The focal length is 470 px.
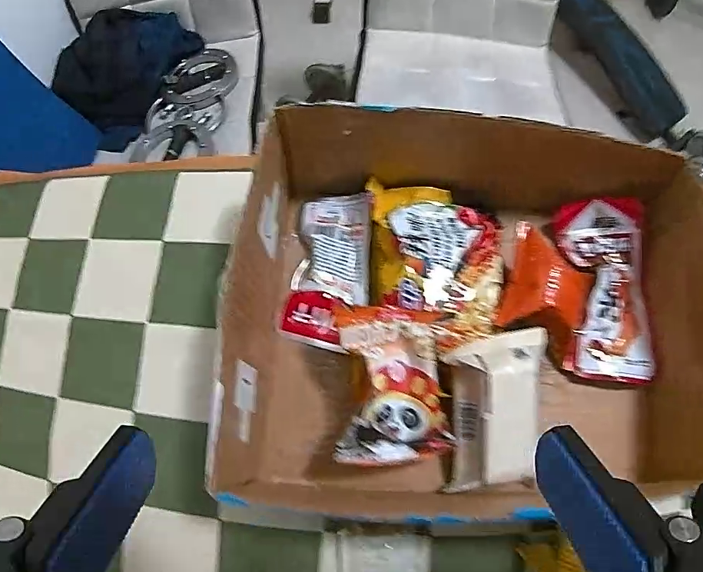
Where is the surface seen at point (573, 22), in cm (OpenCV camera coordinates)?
(76.3, -90.1, 130.6)

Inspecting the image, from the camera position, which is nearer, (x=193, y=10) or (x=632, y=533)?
(x=632, y=533)

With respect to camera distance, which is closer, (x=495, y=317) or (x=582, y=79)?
(x=495, y=317)

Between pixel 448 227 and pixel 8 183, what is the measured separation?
469 millimetres

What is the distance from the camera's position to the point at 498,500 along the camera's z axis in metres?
0.255

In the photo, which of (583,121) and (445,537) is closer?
(445,537)

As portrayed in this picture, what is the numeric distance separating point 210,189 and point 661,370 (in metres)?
0.424

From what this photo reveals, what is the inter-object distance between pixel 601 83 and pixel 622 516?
177.9cm

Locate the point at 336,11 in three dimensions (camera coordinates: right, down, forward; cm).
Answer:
(-4.9, -99.0, 150.4)

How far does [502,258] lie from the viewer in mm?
379

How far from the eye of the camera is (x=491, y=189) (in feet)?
1.222

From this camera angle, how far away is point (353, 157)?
348mm

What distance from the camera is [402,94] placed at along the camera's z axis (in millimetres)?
822

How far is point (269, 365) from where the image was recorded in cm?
34.6

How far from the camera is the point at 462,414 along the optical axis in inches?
12.06

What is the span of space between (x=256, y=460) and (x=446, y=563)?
16.2 centimetres

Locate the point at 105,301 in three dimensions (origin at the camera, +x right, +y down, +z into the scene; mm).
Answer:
(-214, 13, 372)

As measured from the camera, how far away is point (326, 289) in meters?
0.354

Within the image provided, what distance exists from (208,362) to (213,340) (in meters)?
0.018

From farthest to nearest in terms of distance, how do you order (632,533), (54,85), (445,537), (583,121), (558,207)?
(583,121) > (54,85) > (558,207) > (445,537) > (632,533)

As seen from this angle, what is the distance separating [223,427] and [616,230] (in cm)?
34.7

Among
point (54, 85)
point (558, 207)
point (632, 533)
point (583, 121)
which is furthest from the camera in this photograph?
point (583, 121)

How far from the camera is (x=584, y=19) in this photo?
127.9 centimetres
